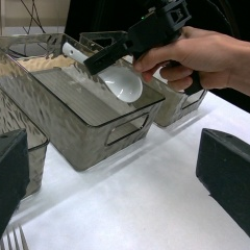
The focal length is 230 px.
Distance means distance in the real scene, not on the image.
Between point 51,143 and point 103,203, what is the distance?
110 mm

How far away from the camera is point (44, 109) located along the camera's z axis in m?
0.288

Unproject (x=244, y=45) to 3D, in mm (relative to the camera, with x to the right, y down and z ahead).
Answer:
(122, -83, 251)

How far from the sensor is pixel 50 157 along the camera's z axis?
0.930 feet

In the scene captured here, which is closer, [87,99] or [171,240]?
[171,240]

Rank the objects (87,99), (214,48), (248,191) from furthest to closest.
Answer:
(87,99) → (214,48) → (248,191)

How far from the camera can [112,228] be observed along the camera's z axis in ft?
0.783

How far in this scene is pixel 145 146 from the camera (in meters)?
0.364

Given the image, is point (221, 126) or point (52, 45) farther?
point (221, 126)

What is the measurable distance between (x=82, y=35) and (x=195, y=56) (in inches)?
12.11

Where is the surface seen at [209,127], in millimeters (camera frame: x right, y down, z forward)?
(166, 5, 474)

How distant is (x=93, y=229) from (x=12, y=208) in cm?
17.4

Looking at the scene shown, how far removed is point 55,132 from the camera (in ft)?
0.934

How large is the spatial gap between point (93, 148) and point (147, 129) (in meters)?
0.124

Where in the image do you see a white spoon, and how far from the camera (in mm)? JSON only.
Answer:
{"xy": [120, 85], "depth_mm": 303}

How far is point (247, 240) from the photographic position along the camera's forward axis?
284 mm

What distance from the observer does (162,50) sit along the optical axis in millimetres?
261

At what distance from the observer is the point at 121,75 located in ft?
0.996
